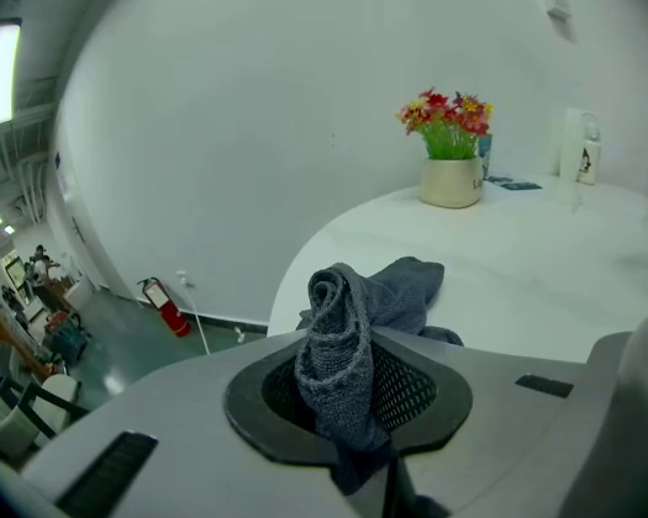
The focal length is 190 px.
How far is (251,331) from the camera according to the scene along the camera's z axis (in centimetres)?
113.3

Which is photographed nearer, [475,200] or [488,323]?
[488,323]

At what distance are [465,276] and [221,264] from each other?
2.942ft

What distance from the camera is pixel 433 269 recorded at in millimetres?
143

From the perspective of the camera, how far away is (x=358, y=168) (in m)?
0.461

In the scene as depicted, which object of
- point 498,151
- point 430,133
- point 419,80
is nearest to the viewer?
point 430,133

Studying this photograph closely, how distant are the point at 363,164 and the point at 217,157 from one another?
18.76 inches

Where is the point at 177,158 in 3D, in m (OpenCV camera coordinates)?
(-0.572, -0.365, 0.557)

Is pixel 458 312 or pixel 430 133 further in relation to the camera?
pixel 430 133

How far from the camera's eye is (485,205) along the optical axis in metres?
0.247

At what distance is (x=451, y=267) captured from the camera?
0.166 metres

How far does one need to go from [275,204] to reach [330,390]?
577 millimetres

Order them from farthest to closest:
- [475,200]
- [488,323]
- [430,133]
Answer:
[475,200]
[430,133]
[488,323]

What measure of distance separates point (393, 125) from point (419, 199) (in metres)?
0.227

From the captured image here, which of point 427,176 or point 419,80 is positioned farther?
point 419,80

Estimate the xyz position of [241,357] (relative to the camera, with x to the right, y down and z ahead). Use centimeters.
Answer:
(-3.7, 4.4, 7.7)

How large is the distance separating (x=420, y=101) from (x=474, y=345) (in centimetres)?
30.4

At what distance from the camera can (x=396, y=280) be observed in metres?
0.132

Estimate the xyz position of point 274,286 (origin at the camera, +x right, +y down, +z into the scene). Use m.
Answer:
(-0.215, 0.123, 0.812)

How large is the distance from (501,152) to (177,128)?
105.9cm

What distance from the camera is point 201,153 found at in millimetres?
528

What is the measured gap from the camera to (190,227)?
73.3 cm

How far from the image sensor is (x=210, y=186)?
596 millimetres
